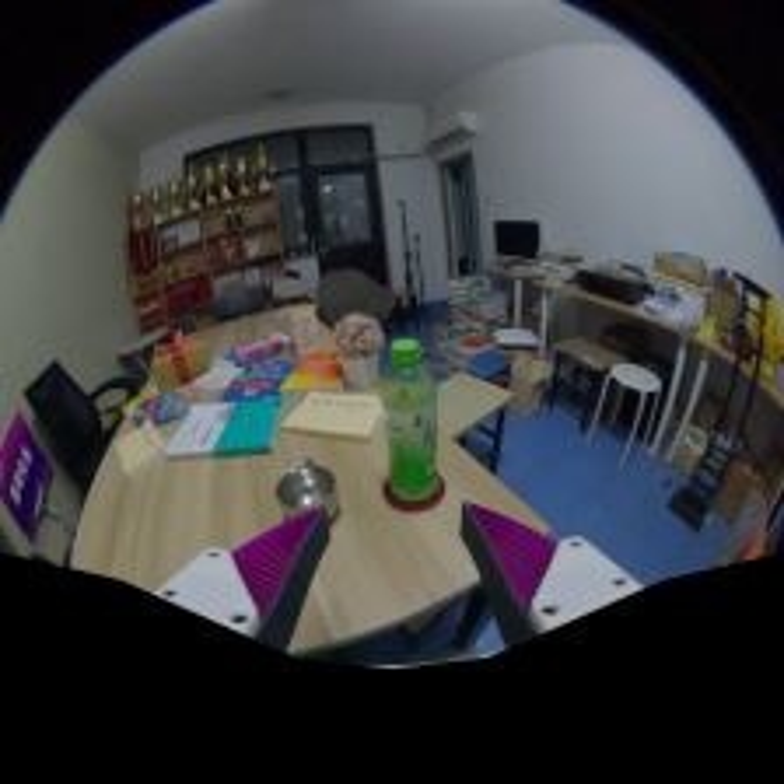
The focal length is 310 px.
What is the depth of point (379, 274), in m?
3.616
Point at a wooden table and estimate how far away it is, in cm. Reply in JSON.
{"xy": [211, 509], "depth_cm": 39.0}
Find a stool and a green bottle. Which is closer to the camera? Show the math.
Stool: pixel (635, 376), depth ~ 119.8 cm
Green bottle: pixel (411, 418), depth ~ 32.2 cm
Depths: 32.2 < 119.8
Closer: green bottle
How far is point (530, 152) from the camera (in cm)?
171.4
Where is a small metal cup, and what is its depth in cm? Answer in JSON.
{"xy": [306, 495], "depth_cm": 36.9}
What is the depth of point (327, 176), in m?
2.805
